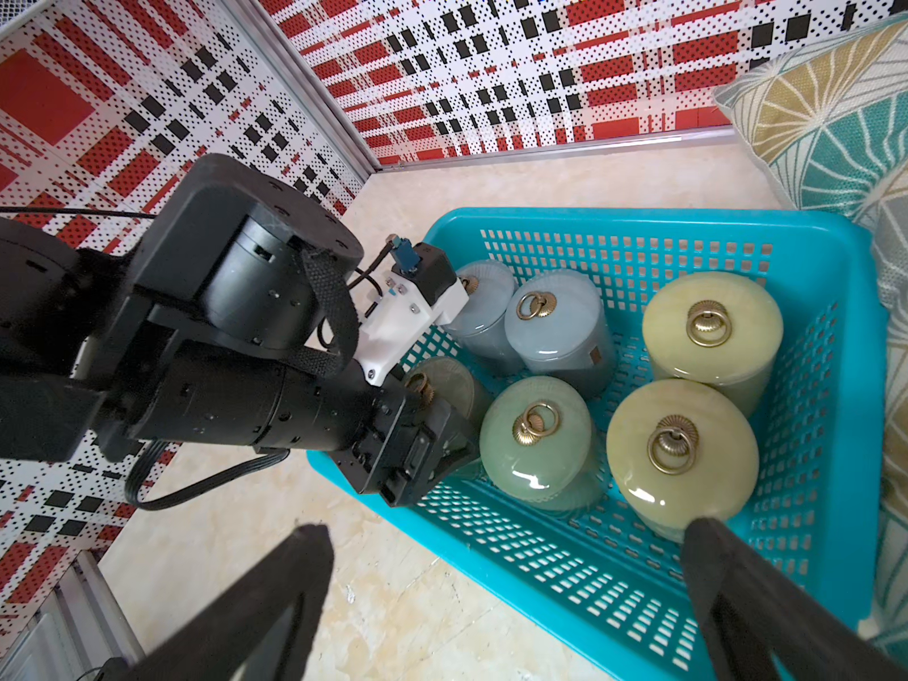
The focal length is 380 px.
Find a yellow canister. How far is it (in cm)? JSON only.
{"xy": [682, 448], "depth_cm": 20.8}
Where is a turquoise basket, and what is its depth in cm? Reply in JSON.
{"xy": [543, 566], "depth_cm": 23.6}
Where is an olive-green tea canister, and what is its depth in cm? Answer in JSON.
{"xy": [450, 378], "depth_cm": 31.5}
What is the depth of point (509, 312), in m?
0.328
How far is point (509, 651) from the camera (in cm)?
28.3
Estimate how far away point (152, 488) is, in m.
0.559
